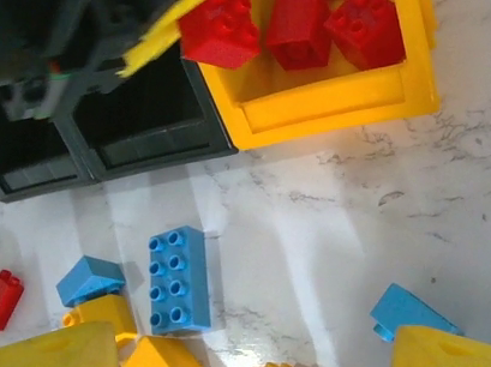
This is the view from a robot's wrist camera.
side-to-side offset of the blue brick near (178,262) from fingertips
Answer in centimetres. Use a full sentence.
Laterally, the blue brick near (178,262) lies away from the gripper tips by 4.9 centimetres to the left.
What's the left-right separation from the fingertips to the light-blue plastic brick near (397,310), in centimetres? Use a full sentence.
Taken left-right from the claw, the light-blue plastic brick near (397,310) is located 6.3 centimetres to the right.
How far in front of the end effector tip, along its axis, is the light-blue plastic brick near (397,310), in centimetres? Use a full sentence.
Moving straight along its axis, the tool tip reaches the level of the light-blue plastic brick near (397,310) after 9.5 centimetres.
how far ahead of the gripper tips is the blue brick near (178,262) along its axis
Answer in centimetres. Use a full sentence.
In the pointing direction, the distance still to close between the jaws and the blue brick near (178,262) is 17.5 centimetres.
